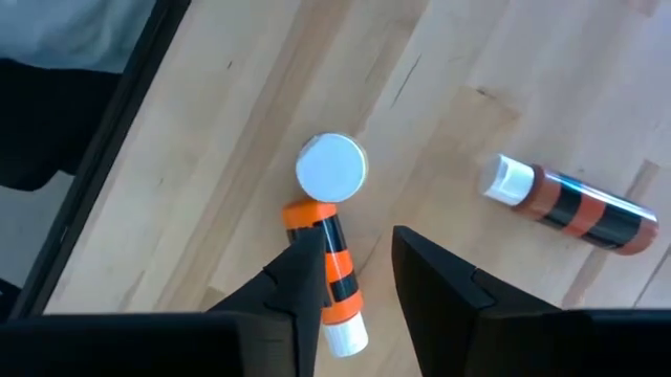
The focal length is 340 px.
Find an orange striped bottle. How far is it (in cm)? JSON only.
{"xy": [583, 211], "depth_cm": 19.7}
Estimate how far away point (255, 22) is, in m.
0.23
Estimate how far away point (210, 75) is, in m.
0.23
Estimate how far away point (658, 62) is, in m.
0.22
